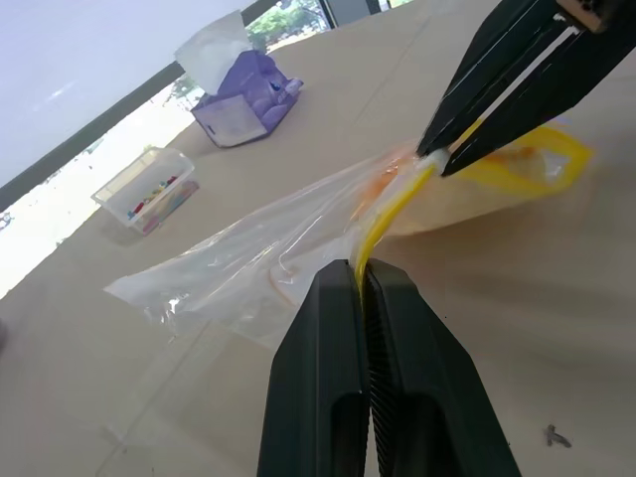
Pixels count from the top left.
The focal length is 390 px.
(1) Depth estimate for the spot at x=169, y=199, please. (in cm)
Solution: 41.3cm
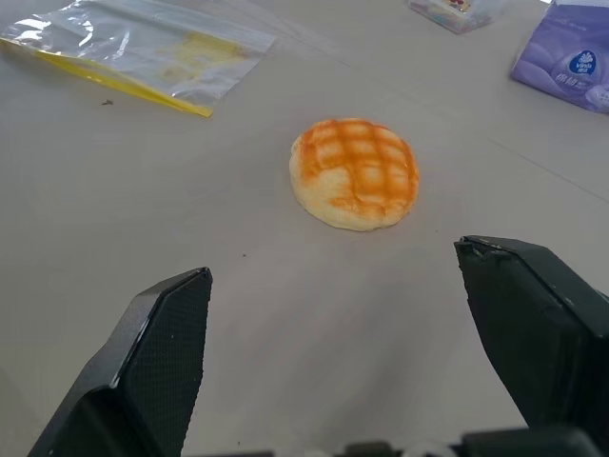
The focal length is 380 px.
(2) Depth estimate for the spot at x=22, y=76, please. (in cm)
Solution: 28.6cm
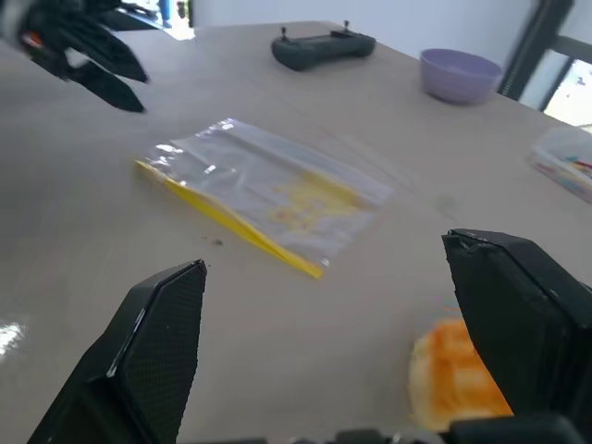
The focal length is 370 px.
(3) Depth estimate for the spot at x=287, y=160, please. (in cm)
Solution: 36.6cm
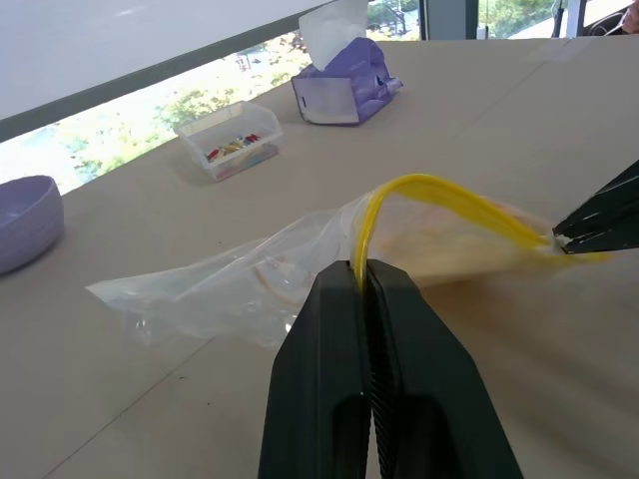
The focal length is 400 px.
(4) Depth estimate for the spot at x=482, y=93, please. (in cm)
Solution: 43.7cm
